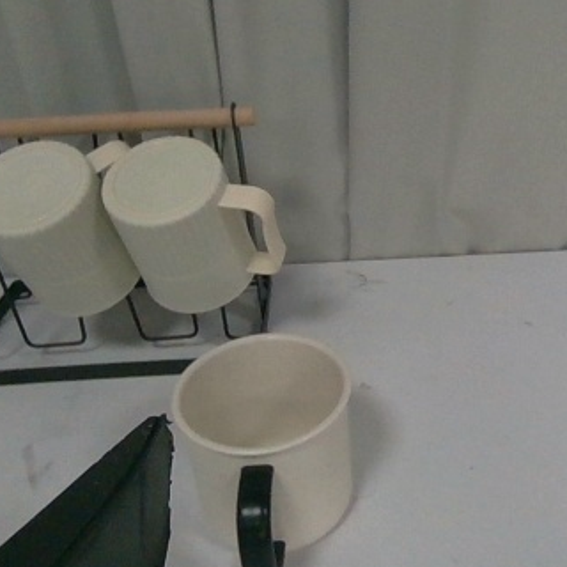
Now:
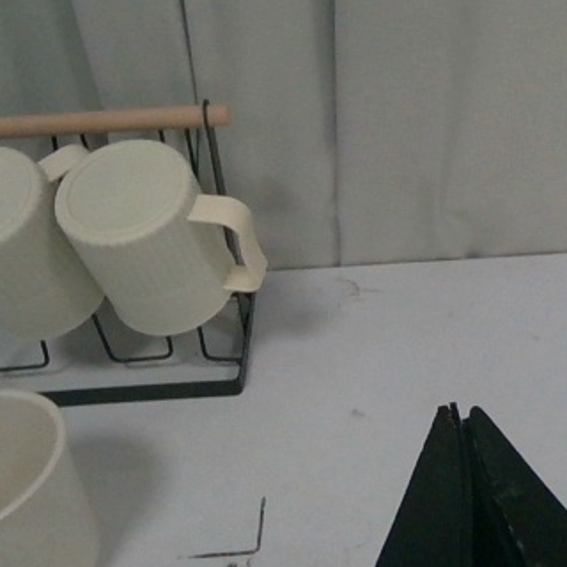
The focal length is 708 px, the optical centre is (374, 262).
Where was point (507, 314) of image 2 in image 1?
[503, 303]
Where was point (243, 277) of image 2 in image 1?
[264, 261]
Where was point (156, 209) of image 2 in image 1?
[191, 196]
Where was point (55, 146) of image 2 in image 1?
[96, 143]
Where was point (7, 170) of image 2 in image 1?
[61, 161]
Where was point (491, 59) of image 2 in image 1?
[488, 69]
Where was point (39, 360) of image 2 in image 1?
[77, 337]
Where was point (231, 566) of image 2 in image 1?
hidden
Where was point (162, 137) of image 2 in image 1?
[192, 135]
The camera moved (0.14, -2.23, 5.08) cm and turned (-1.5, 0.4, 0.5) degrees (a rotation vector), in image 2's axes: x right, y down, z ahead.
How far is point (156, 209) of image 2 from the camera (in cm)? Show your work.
In image 1: (191, 196)
Lens distortion: small
Corrected for the turn = (191, 196) rotated by (1.5, -0.4, -0.5) degrees = (185, 179)
Disparity in y = 179 − 209 = -30 px
Pixels from centre = 179 − 262 = -83 px
Depth = (focal length × move down − pixels from centre × move ahead) ÷ disparity = (708 × (-2.23) − (-83) × 5.08) ÷ (-30) = (-1578.84 − (-421.64)) ÷ (-30) = -1157.2 ÷ (-30) = 38.6 cm
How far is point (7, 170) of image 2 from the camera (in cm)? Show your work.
In image 1: (61, 161)
Lens distortion: small
Corrected for the turn = (61, 161) rotated by (1.5, -0.4, -0.5) degrees = (53, 144)
Disparity in x = 53 − 7 = 46 px
Pixels from centre = 53 − 374 = -321 px
Depth = (focal length × move right − pixels from centre × move ahead) ÷ disparity = (708 × 0.14 − (-321) × 5.08) ÷ 46 = (99.12 − (-1630.68)) ÷ 46 = 1729.8 ÷ 46 = 37.6 cm
